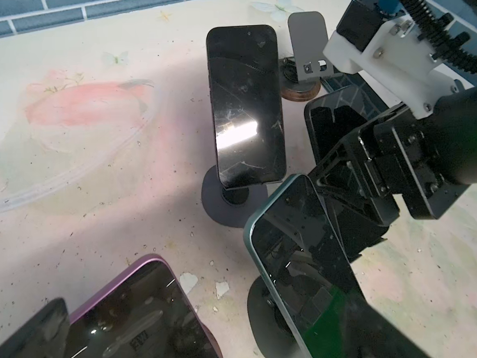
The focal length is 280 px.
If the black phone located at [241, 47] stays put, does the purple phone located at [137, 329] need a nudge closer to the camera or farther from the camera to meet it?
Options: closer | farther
farther
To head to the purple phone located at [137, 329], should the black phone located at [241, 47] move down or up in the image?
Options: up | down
down
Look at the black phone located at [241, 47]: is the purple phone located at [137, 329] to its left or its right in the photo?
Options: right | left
left
